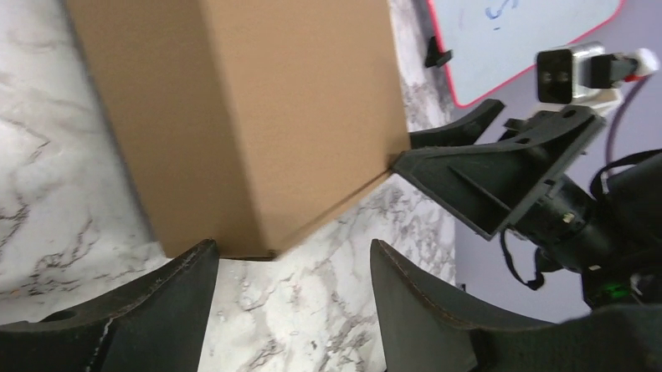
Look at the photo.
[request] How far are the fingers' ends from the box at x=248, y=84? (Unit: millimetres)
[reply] About 66 millimetres
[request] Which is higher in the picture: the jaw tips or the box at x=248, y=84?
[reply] The box at x=248, y=84
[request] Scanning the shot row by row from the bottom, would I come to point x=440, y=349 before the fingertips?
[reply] Yes
